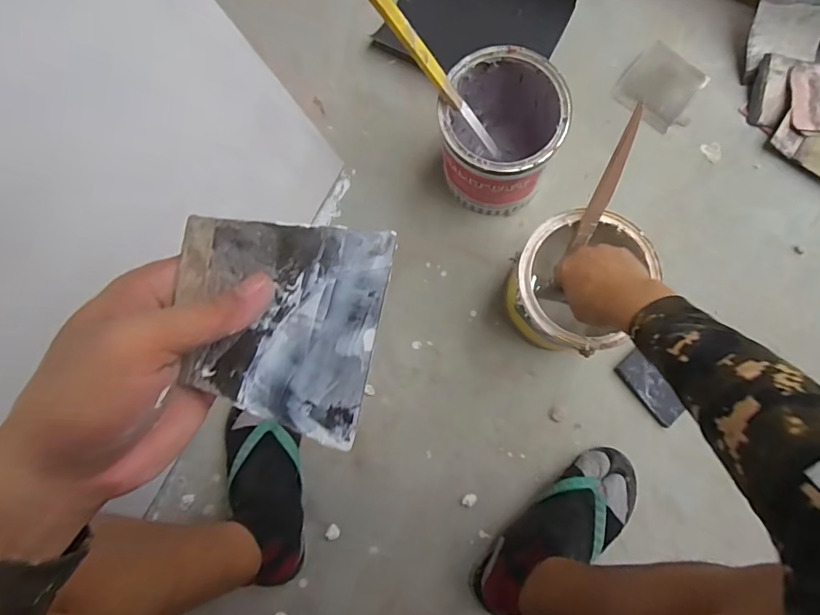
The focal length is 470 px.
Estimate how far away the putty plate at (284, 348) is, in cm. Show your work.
Edges: (331, 226), (332, 449)
True size ≈ 11.1 cm
Size in the image = √((332 - 331)² + (449 - 226)²) = 223 px
Distance = focal length · true size / size in the image = 470 · 11.1 / 223 = 23.4 cm
